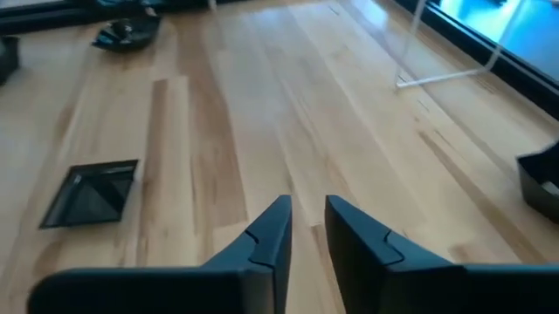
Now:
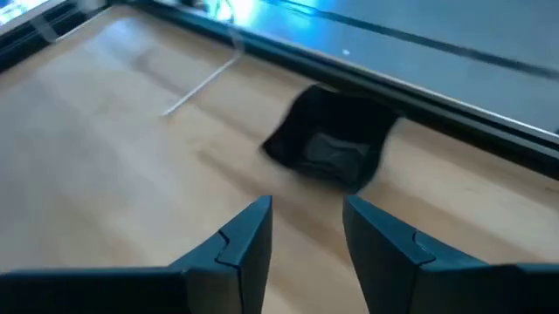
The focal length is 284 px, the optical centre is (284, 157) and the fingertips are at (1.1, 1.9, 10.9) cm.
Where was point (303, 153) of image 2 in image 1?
[542, 186]
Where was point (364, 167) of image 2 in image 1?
out of view
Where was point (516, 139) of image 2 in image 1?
out of view
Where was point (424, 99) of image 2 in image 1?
out of view
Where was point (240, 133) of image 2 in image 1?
[467, 135]
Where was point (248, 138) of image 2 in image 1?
[475, 143]
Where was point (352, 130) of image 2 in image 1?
out of view
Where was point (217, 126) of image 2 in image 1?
[445, 119]
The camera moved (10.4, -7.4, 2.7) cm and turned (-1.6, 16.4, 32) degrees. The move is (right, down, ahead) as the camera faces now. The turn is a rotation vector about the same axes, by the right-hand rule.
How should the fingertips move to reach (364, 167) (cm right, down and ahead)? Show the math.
Same point in image 1: out of view, so can't triangulate
Depth ~ 22.4 cm
Right of the camera = (x - centre x) * depth / focal length = (364 - 284) * 22.4 / 284 = 6.3 cm
Down from the camera = (y - centre y) * depth / focal length = (167 - 157) * 22.4 / 284 = 0.8 cm
From the fingertips = (right, down, depth) - fingertips = (6.3, 0.8, 22.4) - (1.1, 1.9, 10.9) = (5.2, -1.1, 11.5) cm
Would closing now pinch that exact spot? no
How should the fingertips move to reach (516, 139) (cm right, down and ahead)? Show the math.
Same point in image 1: out of view, so can't triangulate
Depth ~ 21.3 cm
Right of the camera ~ 17.7 cm
Down from the camera ~ -1.4 cm
From the fingertips = (right, down, depth) - fingertips = (17.7, -1.4, 21.3) - (1.1, 1.9, 10.9) = (16.6, -3.3, 10.4) cm
Would closing now pinch that exact spot? no
